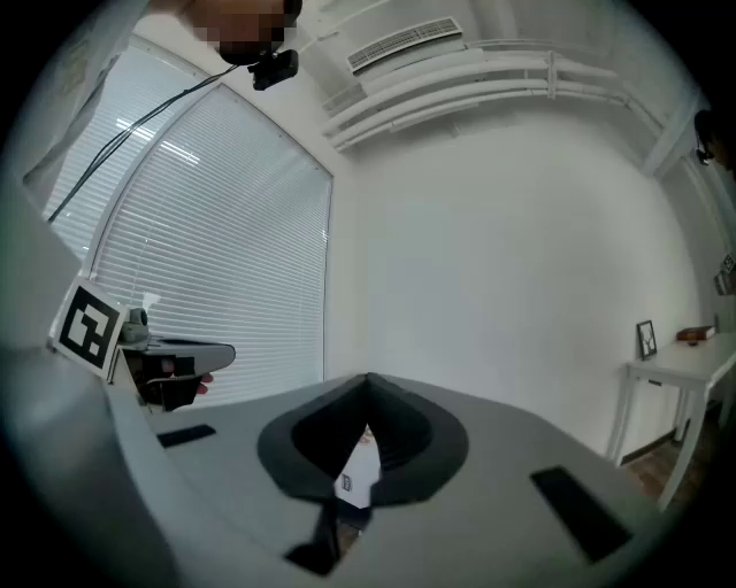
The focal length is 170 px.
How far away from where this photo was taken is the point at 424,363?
0.96 m

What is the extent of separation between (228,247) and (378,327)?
3.155 ft

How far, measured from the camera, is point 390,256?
1203 millimetres

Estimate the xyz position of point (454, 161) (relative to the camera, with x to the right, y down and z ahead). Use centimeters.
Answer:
(65.3, -100.2, 105.8)

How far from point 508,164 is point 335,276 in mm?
1459

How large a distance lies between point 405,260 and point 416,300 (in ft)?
0.94

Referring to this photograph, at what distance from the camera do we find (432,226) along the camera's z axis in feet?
3.54

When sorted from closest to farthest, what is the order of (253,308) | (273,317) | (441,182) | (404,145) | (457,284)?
(253,308)
(273,317)
(457,284)
(441,182)
(404,145)

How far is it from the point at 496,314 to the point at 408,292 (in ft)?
1.73

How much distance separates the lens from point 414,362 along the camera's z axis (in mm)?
995

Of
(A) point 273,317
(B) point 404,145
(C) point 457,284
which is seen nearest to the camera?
(A) point 273,317

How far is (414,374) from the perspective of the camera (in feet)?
3.22

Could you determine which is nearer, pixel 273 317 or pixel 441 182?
pixel 273 317

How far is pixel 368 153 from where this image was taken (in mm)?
1531

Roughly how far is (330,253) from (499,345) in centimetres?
114.3

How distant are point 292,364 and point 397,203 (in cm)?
129.2

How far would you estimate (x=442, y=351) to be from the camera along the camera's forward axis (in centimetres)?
92.7

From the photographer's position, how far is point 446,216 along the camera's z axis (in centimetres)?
104.0

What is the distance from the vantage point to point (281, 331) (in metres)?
0.78

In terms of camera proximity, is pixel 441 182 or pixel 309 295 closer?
pixel 309 295

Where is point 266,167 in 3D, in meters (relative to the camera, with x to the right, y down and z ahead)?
(-0.572, -0.701, 0.761)

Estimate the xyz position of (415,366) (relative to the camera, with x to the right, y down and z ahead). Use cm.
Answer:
(28.3, 45.1, 98.7)

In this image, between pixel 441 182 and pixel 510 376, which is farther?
pixel 441 182
